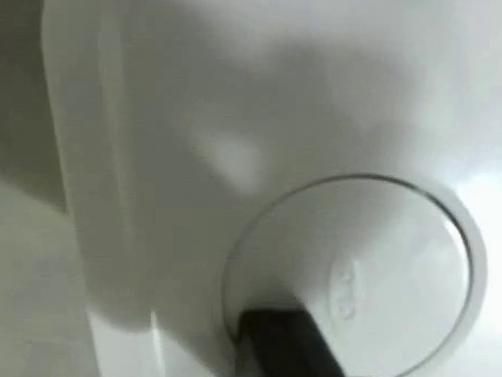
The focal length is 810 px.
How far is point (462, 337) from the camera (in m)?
0.171
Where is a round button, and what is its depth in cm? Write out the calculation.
Position in the image: (392, 271)
Edge pixels: (253, 225), (463, 317)
Span in the image = √((463 − 253)² + (317 − 225)²) = 229 px
Actual span ≈ 4.9 cm
Distance = focal length × actual span / span in the image = 810 × 4.9 / 229 = 17.3 cm
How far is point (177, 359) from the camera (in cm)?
17.4
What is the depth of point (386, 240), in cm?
16.1
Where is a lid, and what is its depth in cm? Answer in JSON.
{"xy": [270, 73], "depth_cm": 14.8}
